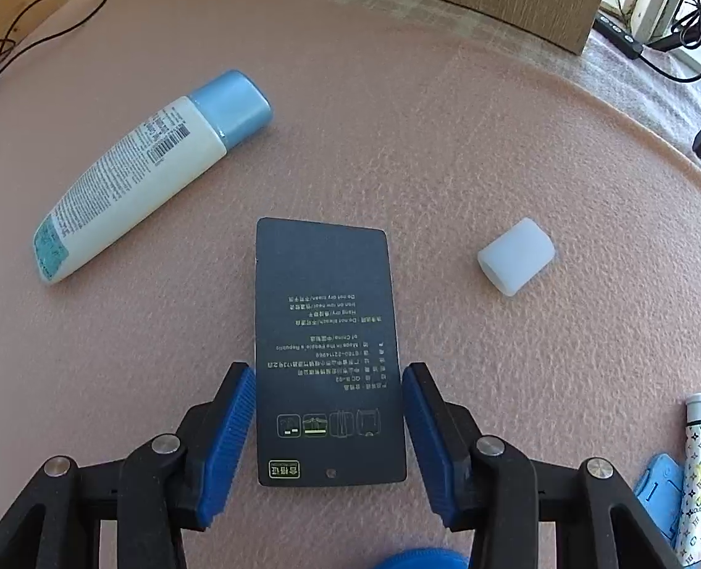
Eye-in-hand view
**Check if the spot at (373,266) is closer to camera than the spot at (273,52).**
yes

**what is distance of the spot at (344,178) to the camera
Give it in centimeters. Digits only.**
16.9

**Need depth of the spot at (264,554) from the camera. Give it in centimeters. Digits only.**
11.5

**What's the camera's distance to the spot at (532,287)? Give it in centimeters. Digits only.**
14.7

**From the camera's point of view, which is nearer: the spot at (311,225) or the spot at (404,411)?**
spot at (404,411)

**I need the actual distance from the spot at (264,554) to the spot at (404,411), not the on-screen one. Give it in centimeters. Digits only.**
7.9

